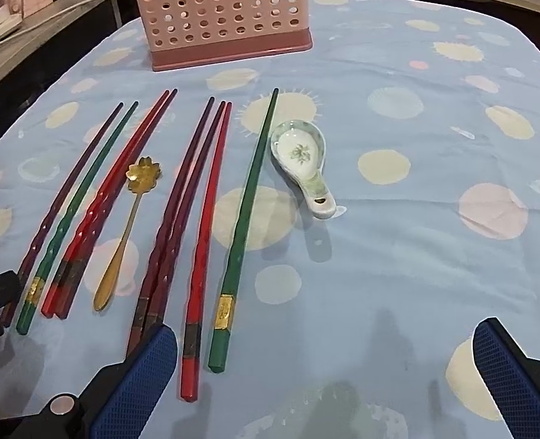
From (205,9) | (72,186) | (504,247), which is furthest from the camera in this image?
(205,9)

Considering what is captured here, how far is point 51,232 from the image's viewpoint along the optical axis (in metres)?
0.24

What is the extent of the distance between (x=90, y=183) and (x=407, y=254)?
237 millimetres

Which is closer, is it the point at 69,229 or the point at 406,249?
the point at 406,249

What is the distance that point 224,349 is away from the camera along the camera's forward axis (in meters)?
0.17

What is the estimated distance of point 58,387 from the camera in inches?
6.45

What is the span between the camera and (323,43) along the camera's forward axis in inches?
14.71

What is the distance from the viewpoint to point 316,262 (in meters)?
0.20

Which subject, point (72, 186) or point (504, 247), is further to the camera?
point (72, 186)

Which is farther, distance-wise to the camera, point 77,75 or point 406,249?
point 77,75

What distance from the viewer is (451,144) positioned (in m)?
0.24

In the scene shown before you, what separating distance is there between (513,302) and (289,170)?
6.23 inches

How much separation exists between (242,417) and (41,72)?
2.316ft

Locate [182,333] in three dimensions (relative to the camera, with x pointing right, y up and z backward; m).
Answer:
(-0.046, -0.057, -0.178)

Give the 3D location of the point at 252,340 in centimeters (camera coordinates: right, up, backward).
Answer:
(-0.9, -5.8, -17.2)

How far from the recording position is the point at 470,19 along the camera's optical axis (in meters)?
0.43

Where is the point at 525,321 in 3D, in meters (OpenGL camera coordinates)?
(0.131, -0.054, -0.151)

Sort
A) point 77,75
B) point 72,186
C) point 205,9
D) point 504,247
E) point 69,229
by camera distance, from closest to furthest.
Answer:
point 504,247
point 69,229
point 72,186
point 205,9
point 77,75

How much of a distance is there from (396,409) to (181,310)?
0.387 feet

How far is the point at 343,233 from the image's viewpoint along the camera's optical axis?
20.5 cm

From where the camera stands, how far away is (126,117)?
0.32 metres

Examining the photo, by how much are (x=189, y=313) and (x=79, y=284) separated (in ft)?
0.27

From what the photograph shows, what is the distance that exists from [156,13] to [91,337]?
0.32m
